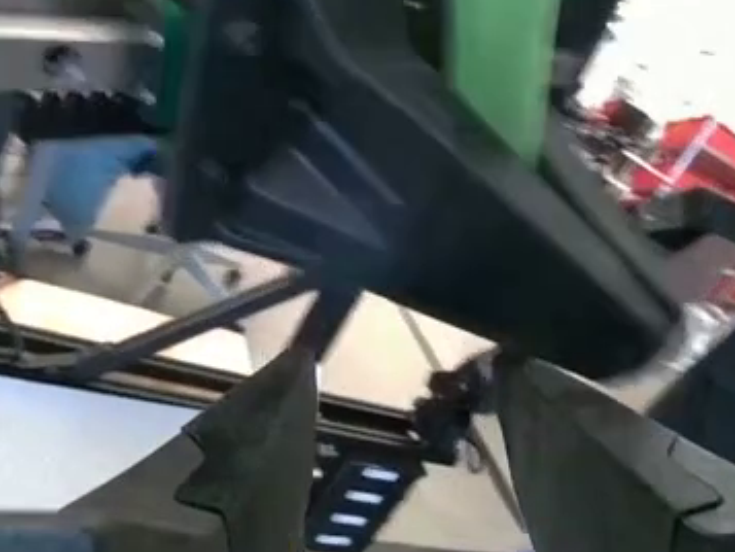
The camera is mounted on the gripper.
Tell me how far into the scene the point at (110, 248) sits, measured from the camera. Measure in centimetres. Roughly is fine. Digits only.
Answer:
235
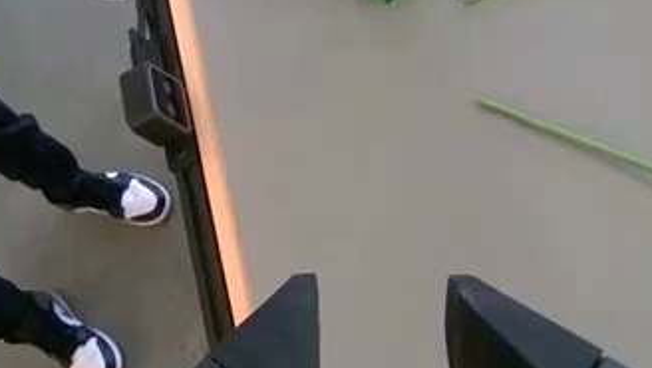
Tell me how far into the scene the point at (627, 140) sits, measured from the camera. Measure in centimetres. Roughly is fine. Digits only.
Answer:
40
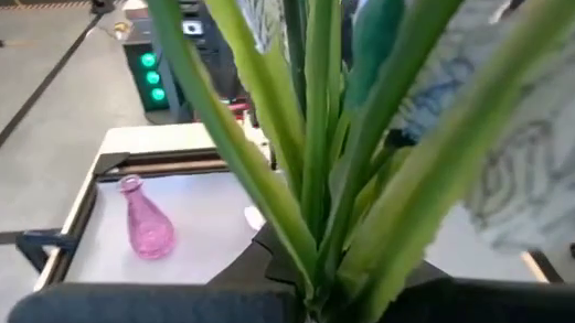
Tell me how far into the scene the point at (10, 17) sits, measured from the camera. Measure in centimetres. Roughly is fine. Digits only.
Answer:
362
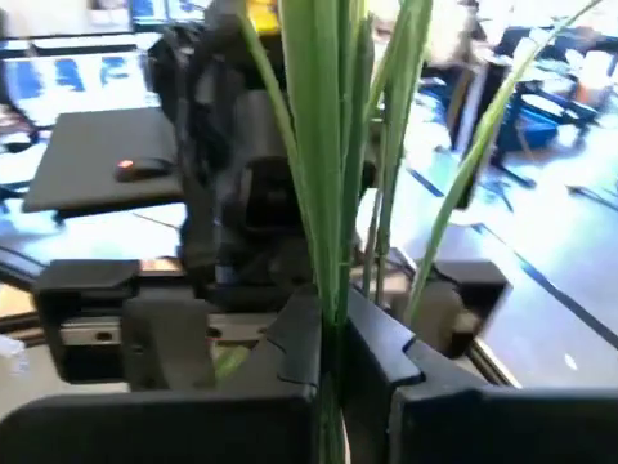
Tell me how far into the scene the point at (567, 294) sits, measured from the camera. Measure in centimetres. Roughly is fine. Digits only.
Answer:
217
